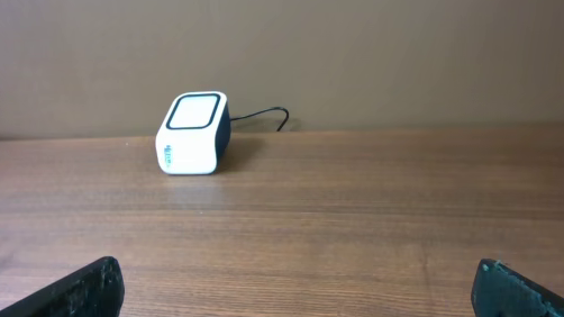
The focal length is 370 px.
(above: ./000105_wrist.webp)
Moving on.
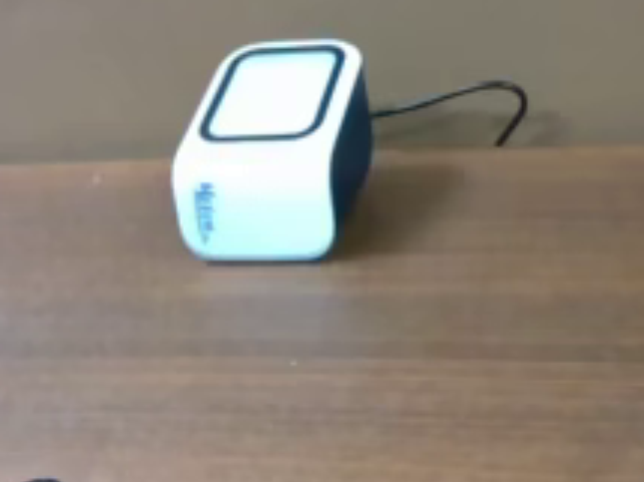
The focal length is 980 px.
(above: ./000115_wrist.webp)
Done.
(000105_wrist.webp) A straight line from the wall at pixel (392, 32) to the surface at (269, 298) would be 41.9 centimeters long.
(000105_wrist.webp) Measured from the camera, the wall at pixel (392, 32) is 53.7 centimeters away.
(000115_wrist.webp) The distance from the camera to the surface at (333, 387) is 43.8 centimeters.
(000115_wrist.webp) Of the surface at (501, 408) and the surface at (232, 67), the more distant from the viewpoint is the surface at (232, 67).
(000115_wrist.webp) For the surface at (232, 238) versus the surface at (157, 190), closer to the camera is the surface at (232, 238).
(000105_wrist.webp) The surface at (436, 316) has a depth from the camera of 28.8 centimeters.
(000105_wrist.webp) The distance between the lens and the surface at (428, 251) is 35.0 centimeters.
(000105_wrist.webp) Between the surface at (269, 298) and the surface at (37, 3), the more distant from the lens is the surface at (37, 3).
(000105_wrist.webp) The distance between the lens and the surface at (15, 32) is 64.0 centimeters.
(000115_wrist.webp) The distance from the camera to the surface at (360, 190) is 61.0 centimeters.
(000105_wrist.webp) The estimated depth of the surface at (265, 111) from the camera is 63.8 centimeters.
